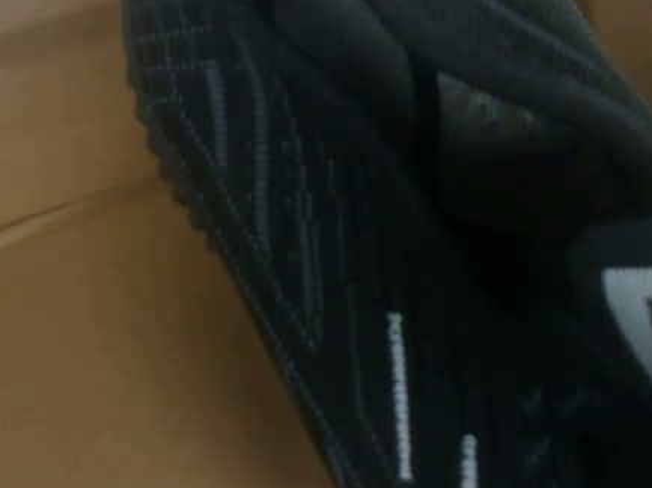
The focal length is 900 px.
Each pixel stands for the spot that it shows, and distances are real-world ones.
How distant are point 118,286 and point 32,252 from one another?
1.11 inches

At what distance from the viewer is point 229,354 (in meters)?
0.284

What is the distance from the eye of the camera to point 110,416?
27.4cm

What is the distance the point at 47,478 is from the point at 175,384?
0.150 feet

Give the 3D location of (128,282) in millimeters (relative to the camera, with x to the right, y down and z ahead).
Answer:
(-63, 12, 289)

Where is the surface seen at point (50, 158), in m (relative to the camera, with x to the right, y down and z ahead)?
(-0.075, -0.023, 0.250)

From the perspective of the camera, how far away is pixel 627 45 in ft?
0.771

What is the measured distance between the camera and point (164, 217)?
29.6 centimetres

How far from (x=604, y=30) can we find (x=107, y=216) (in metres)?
0.159

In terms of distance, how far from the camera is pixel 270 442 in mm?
277

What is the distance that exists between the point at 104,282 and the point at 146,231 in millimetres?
21

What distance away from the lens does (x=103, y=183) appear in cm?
27.7

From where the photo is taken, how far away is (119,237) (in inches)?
11.56

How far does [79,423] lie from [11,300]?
0.045m

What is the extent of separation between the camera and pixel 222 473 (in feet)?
0.895

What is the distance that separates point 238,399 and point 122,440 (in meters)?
0.037

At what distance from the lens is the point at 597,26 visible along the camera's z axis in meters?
0.241

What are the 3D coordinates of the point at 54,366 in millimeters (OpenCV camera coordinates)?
(-83, 38, 278)
